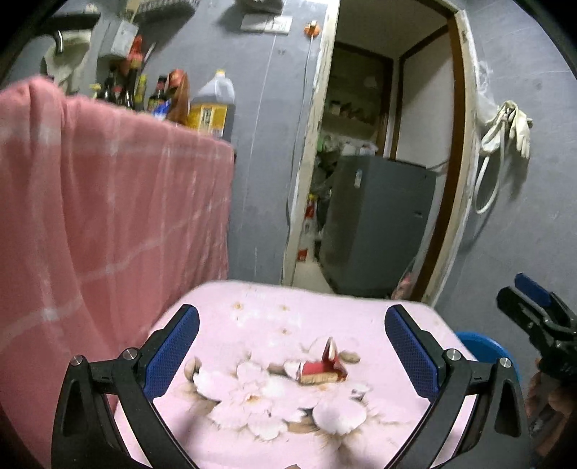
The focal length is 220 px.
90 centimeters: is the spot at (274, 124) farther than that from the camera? No.
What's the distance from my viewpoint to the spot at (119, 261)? The camera is 16.3 centimeters from the spot at (119, 261).
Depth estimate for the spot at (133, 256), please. I'd estimate 18.6 centimeters.
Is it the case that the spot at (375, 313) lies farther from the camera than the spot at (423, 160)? No.
